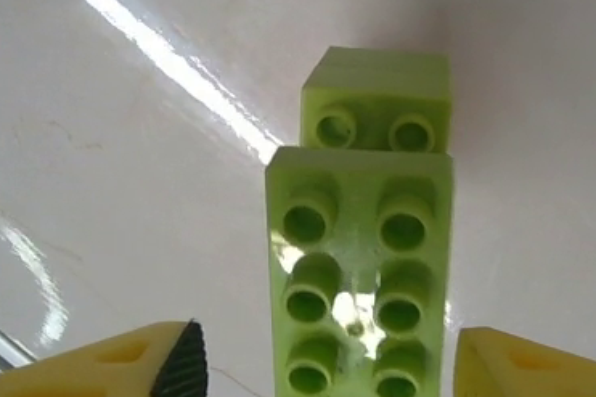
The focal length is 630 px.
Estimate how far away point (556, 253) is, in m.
0.22
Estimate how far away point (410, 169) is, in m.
0.11
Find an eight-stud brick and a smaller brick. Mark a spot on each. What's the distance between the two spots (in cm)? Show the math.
Eight-stud brick: pixel (355, 302), depth ≈ 11.3 cm
Smaller brick: pixel (375, 97), depth ≈ 13.2 cm
Difference across the image ≈ 3.8 cm
Depth difference = 13.2 - 11.3 = 1.9 cm
Total distance = √(difference across the image² + depth difference²) = √(3.8² + 1.9²) = 4.2 cm
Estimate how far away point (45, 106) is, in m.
0.24
